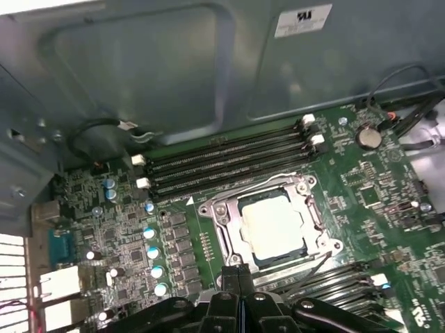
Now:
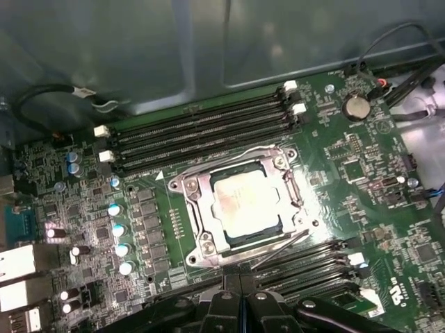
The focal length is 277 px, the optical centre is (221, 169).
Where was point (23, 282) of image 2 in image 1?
[68, 302]
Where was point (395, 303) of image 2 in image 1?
[419, 324]
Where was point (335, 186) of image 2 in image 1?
[353, 211]
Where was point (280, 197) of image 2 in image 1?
[304, 221]
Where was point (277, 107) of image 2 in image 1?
[296, 138]
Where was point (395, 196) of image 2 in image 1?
[411, 220]
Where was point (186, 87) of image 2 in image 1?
[215, 120]
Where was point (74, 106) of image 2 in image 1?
[115, 137]
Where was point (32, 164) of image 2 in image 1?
[71, 190]
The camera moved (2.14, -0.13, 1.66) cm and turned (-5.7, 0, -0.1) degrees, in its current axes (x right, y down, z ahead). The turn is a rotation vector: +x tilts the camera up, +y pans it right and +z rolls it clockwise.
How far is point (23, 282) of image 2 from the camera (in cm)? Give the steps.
In image 1: (68, 302)
Lens distortion: small
With the camera's turn undone = (68, 302) rotated by (5.7, 0, 0.1) degrees = (74, 269)
Disparity in x = 74 − 23 = 51 px
Pixels from centre = 74 − 221 = -147 px
Depth = (focal length × move right − pixels from centre × move ahead) ÷ disparity = (277 × 2.14 − (-147) × 1.66) ÷ 51 = (592.78 − (-244.02)) ÷ 51 = 836.8 ÷ 51 = 16.4 cm
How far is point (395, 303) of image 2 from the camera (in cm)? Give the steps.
In image 1: (419, 324)
Lens distortion: small
With the camera's turn undone = (419, 324) rotated by (5.7, 0, 0.1) degrees = (409, 290)
Disparity in x = 409 − 395 = 14 px
Pixels from centre = 409 − 221 = 188 px
Depth = (focal length × move right − pixels from centre × move ahead) ÷ disparity = (277 × 2.14 − 188 × 1.66) ÷ 14 = (592.78 − 312.08) ÷ 14 = 280.7 ÷ 14 = 20.1 cm
